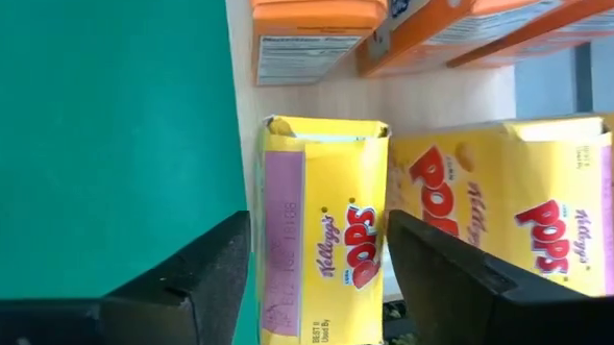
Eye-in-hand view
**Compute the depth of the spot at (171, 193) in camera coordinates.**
36.1 cm

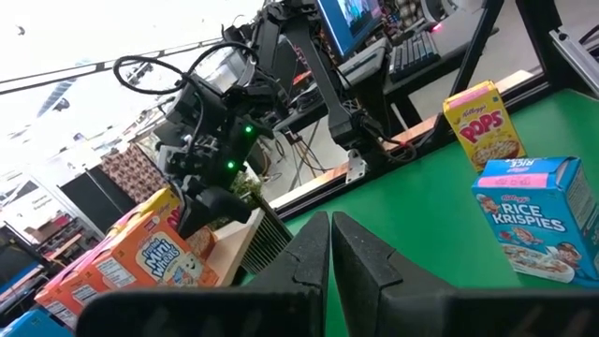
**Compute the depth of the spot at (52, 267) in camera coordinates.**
272.6 cm

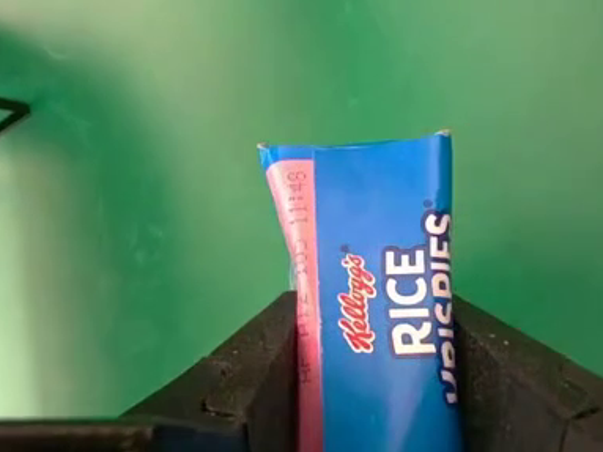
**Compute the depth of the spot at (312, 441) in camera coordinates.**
8.2 cm

